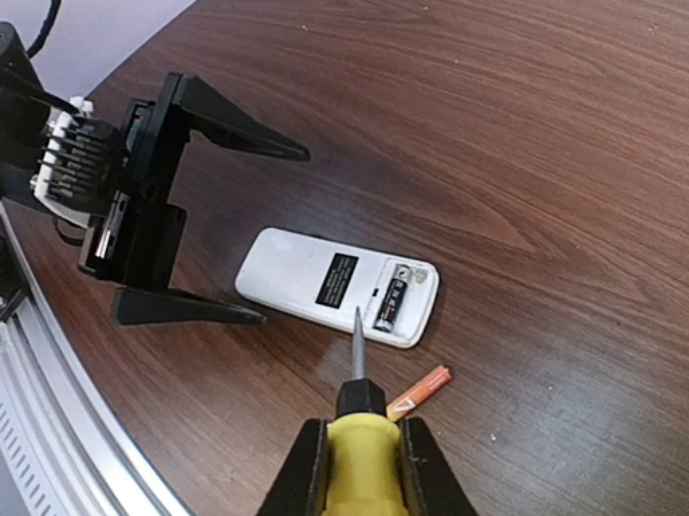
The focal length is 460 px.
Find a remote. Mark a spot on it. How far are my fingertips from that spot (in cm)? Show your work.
Where the fingertips would meet: pixel (363, 439), depth ≈ 9.2 cm
Remote: pixel (337, 283), depth ≈ 28.2 cm
Forward = object depth - fingertip depth = 28.2 - 9.2 = 19.0 cm
Right of the fingertips ≈ -1.4 cm
Down from the fingertips ≈ 0.1 cm
Total distance = √(forward² + right² + down²) = √(19.0² + (-1.4)² + 0.1²) = 19.1 cm
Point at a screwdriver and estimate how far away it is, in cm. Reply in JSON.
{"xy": [359, 432], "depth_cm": 8.2}
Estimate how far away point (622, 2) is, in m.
0.402
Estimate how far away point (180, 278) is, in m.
0.339
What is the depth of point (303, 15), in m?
0.526
